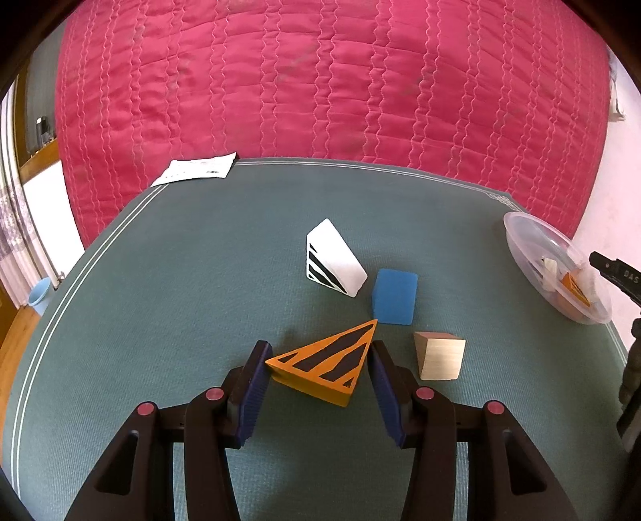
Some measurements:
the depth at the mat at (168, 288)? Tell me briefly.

The depth of the mat at (168, 288) is 18.1cm.

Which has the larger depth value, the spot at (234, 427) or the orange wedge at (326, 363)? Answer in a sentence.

Comparing the orange wedge at (326, 363) and the spot at (234, 427), the more distant object is the orange wedge at (326, 363).

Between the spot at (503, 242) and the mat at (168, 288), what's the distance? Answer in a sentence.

The direct distance between the spot at (503, 242) and the mat at (168, 288) works out to 40.8cm.

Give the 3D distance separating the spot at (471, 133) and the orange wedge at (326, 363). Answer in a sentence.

The distance from the spot at (471, 133) to the orange wedge at (326, 363) is 56.2cm.

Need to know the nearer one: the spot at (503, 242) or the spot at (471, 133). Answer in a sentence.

Of the spot at (471, 133) and the spot at (503, 242), the one nearer the lens is the spot at (503, 242).

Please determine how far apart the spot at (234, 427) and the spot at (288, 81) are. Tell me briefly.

The spot at (234, 427) and the spot at (288, 81) are 48.9cm apart.

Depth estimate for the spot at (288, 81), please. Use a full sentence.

The camera's distance to the spot at (288, 81) comes out to 33.6cm.

